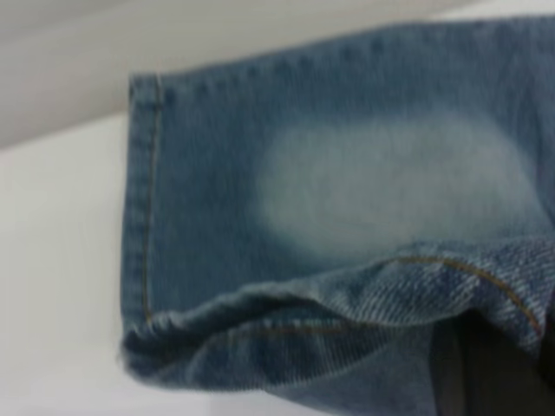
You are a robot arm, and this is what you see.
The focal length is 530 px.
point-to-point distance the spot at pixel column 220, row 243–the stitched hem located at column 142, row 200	6.3 cm.
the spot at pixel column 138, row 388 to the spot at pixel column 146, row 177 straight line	13.3 cm.
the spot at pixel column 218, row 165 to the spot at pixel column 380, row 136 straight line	10.5 cm.
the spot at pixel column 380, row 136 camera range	33.4 cm.
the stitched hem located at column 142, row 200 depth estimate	34.6 cm.
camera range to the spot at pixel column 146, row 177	35.3 cm.
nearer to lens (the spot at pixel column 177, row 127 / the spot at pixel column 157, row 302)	The spot at pixel column 157, row 302.
